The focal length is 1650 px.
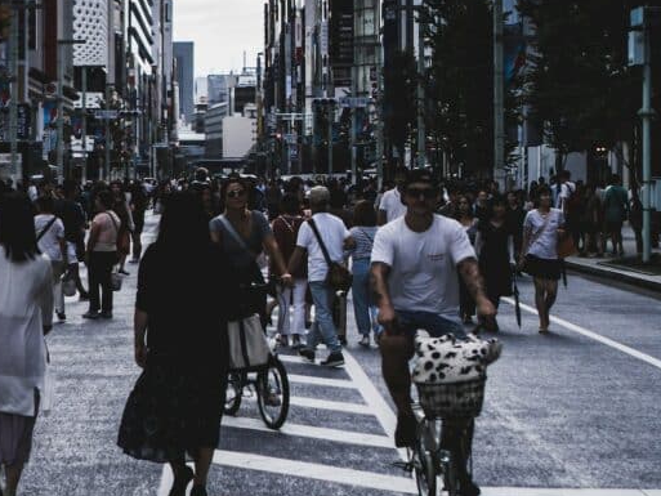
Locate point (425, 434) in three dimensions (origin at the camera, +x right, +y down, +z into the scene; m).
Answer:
(0.49, 0.97, 8.58)

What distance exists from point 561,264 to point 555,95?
21951 millimetres

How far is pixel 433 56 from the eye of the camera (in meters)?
65.5

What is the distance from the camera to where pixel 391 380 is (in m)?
9.16

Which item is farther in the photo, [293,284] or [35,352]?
[293,284]

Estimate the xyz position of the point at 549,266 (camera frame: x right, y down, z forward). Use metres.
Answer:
(2.67, 0.22, 20.37)

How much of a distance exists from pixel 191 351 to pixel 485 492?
6.64 ft

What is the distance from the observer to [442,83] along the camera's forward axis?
62.4 metres

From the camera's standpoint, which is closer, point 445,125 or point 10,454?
point 10,454

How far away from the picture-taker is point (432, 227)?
911cm

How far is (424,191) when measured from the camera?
29.5 ft

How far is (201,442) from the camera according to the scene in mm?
8811

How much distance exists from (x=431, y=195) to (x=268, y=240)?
210 inches

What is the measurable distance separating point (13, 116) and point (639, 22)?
2633cm

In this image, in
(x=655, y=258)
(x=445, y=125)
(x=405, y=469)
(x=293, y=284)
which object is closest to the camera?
(x=405, y=469)

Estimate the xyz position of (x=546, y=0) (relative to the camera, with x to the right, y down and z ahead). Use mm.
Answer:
(5769, -6606, 44766)

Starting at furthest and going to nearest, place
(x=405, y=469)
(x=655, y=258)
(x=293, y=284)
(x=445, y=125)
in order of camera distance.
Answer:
(x=445, y=125), (x=655, y=258), (x=293, y=284), (x=405, y=469)

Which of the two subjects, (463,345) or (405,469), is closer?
(463,345)

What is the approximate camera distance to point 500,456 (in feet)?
36.1

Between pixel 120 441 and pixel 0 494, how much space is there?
2.55 feet

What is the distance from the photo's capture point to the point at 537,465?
34.9 ft

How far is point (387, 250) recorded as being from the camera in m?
9.05

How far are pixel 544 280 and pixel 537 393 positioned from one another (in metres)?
6.04
